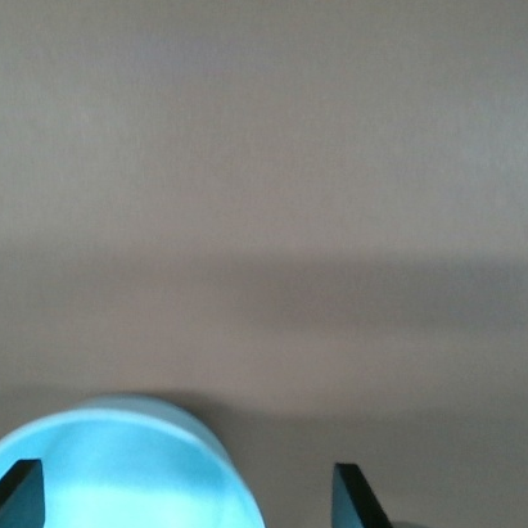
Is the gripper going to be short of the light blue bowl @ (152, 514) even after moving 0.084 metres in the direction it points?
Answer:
No.
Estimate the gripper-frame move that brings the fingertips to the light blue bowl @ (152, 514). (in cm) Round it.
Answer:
2 to the left, then 5 down, then 6 forward
